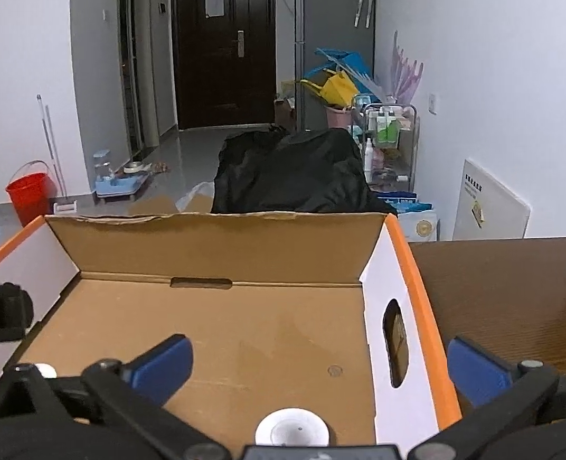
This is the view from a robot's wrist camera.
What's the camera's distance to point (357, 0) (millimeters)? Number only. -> 2395
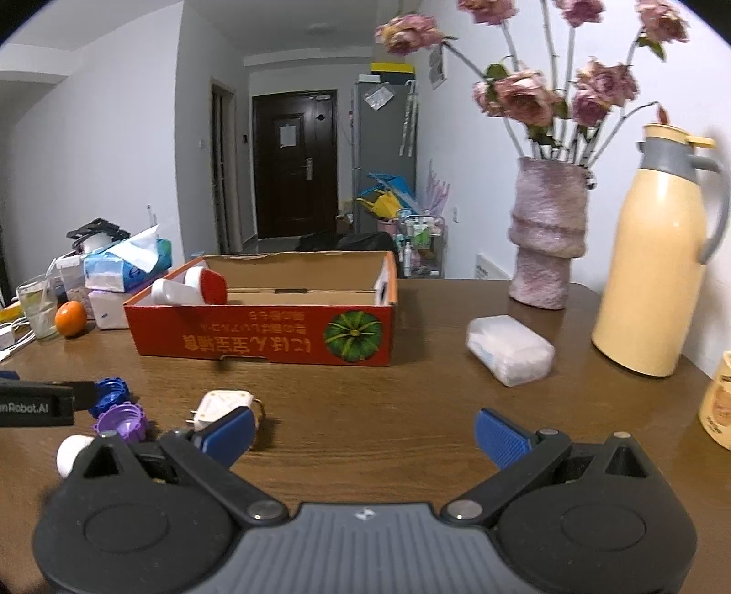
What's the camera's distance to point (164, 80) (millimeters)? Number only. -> 1818
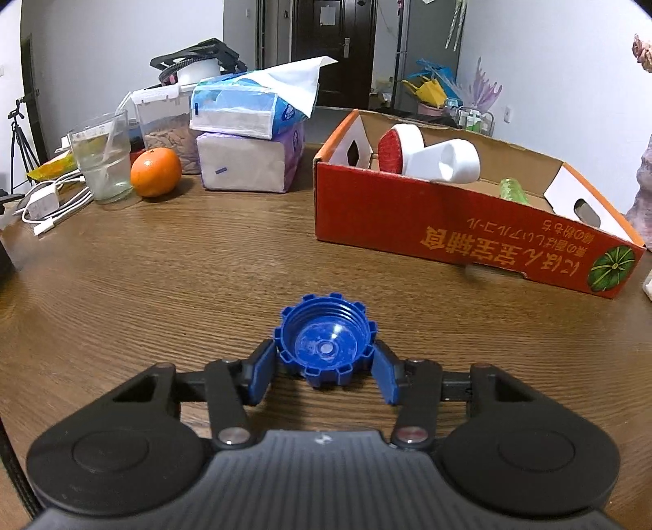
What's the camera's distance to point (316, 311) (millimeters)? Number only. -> 171
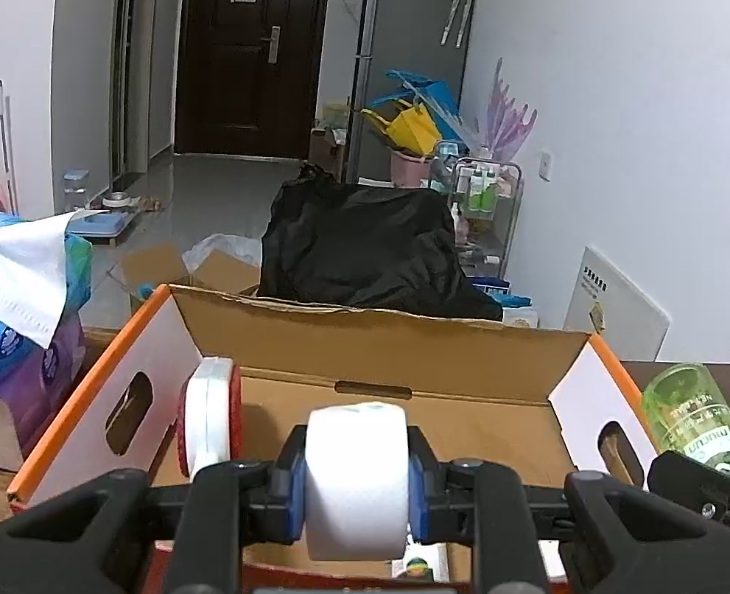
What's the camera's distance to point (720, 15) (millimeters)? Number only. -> 827
